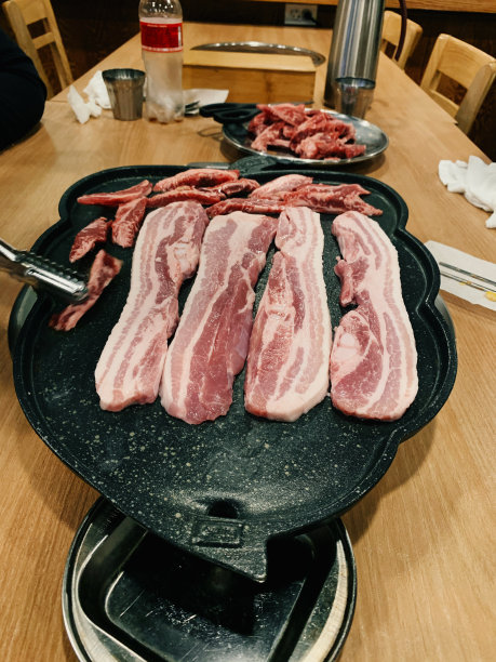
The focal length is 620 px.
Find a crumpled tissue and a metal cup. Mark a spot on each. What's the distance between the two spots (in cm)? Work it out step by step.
Crumpled tissue: at (92, 101), depth ≈ 107.5 cm
Metal cup: at (125, 92), depth ≈ 100.6 cm
Gap in the image plane ≈ 7.3 cm
Depth gap = 107.5 - 100.6 = 6.9 cm
Straight-line distance = sqrt(gap in the image plane^2 + depth gap^2) = sqrt(7.3^2 + 6.9^2) = 10.0 cm
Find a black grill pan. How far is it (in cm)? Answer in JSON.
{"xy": [238, 447], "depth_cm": 51.5}
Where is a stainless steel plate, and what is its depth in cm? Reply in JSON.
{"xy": [285, 156], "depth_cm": 91.4}
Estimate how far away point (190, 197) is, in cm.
77.4
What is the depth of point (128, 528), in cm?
48.9
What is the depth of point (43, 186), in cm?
86.5
